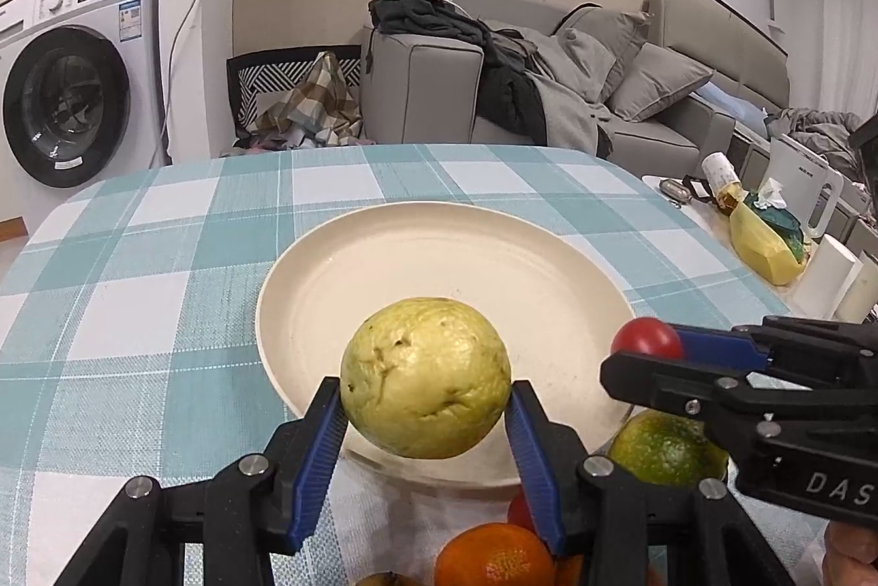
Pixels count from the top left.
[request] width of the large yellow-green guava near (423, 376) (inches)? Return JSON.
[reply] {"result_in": 1.8}
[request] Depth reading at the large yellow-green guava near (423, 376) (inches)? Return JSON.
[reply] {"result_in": 3.7}
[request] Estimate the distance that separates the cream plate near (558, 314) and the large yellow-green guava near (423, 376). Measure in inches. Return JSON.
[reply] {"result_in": 6.2}
